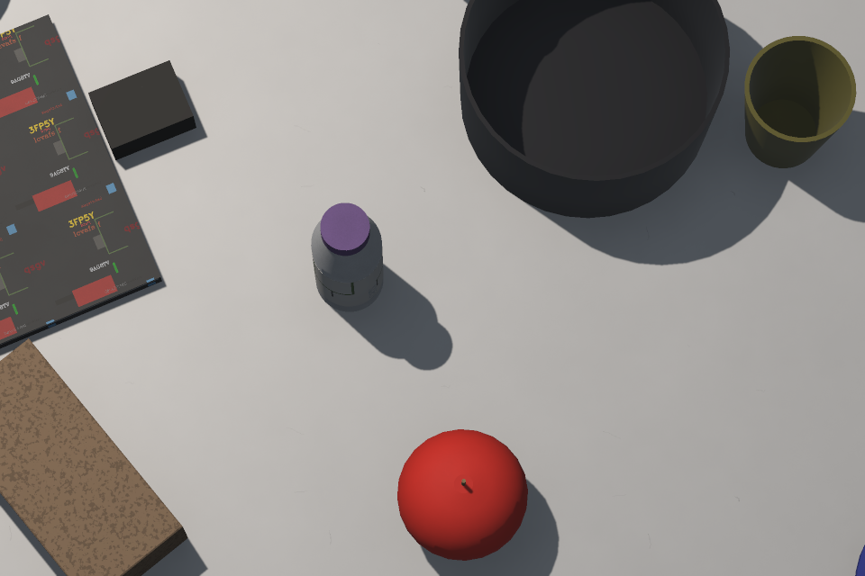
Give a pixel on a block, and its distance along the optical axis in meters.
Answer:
[142,110], 1.881 meters

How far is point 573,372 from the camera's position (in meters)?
1.866

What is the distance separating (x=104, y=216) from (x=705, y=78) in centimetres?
40.3

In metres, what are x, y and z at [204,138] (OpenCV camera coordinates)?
(-0.150, -0.098, 1.904)

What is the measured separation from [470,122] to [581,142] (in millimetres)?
86

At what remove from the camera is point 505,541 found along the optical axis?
179.6 cm

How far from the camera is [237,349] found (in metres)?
1.869

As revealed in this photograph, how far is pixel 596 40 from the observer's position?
1.917 meters

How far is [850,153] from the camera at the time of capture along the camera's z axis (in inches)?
74.94

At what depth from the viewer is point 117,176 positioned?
1.885m

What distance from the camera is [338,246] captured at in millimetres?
1754

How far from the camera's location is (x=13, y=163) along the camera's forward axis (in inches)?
74.29

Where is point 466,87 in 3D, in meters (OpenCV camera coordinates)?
(0.021, -0.125, 1.813)

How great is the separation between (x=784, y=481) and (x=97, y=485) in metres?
0.434

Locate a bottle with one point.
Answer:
(347,258)

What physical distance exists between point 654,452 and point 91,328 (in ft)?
1.214
